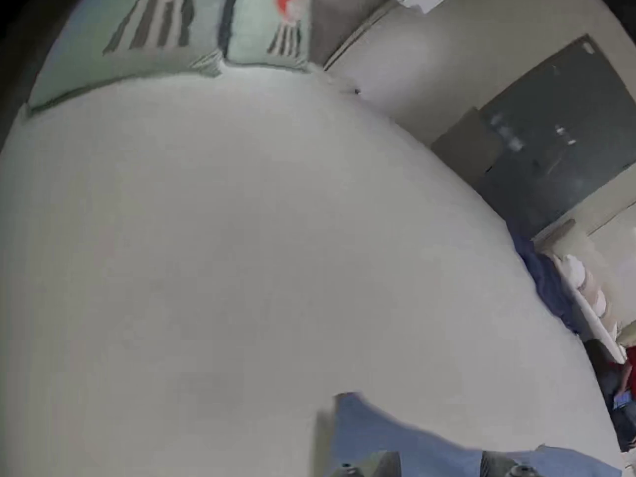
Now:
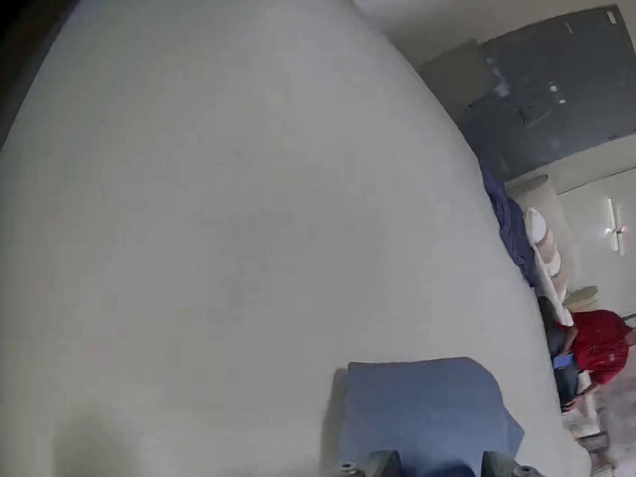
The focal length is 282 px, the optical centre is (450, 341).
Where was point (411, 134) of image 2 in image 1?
[443, 227]
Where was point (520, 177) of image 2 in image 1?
[548, 228]
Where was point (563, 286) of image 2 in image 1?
[613, 324]
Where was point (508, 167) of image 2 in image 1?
[540, 219]
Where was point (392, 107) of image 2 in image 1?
[422, 206]
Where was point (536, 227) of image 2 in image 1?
[575, 271]
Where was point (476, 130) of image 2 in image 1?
[500, 191]
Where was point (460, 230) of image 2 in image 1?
[498, 302]
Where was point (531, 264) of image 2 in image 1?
[572, 311]
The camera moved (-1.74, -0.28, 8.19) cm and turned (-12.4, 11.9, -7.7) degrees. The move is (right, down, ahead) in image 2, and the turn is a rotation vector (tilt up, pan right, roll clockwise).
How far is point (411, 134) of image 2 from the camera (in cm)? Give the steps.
In image 1: (443, 227)
Lens distortion: too large to triangulate
Estimated depth ≈ 39.7 cm
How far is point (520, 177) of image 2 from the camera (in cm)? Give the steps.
In image 1: (548, 228)
Lens distortion: too large to triangulate
Estimated depth ≈ 269.0 cm
